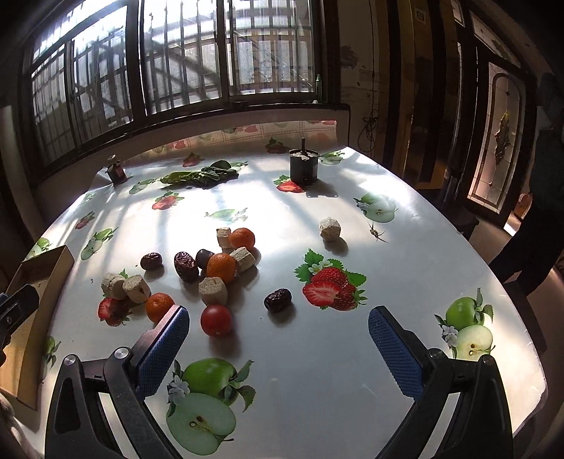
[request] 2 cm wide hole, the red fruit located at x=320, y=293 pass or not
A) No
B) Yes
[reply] A
